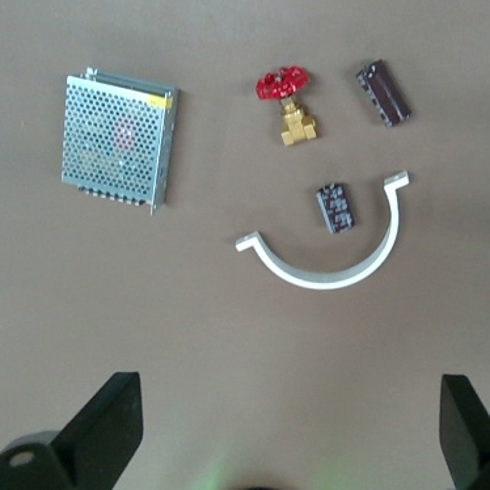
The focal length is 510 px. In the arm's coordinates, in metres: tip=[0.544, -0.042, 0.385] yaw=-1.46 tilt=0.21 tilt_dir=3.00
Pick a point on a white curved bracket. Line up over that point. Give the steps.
White curved bracket: at (308, 279)
Where the gripper would land: (331, 163)
Offset right in the picture ≈ -0.027 m
Offset up in the picture ≈ -0.130 m
Picture right, in the arm's axes = (cos(yaw), sin(yaw)) = (cos(-1.46), sin(-1.46)) = (0.111, -0.994)
Picture up, in the arm's axes = (-sin(yaw), cos(yaw)) = (0.994, 0.111)
Move = offset right × picture right + offset up × picture up = -0.027 × (0.111, -0.994) + (-0.130) × (0.994, 0.111) = (-0.132, 0.012) m
New position = tip + move = (0.544, -0.042) + (-0.132, 0.012) = (0.412, -0.030) m
Length of the move = √((-0.132)² + 0.012²) = 0.133 m
Lined up to begin with (within 0.02 m)? 0.133 ≥ 0.02, so no
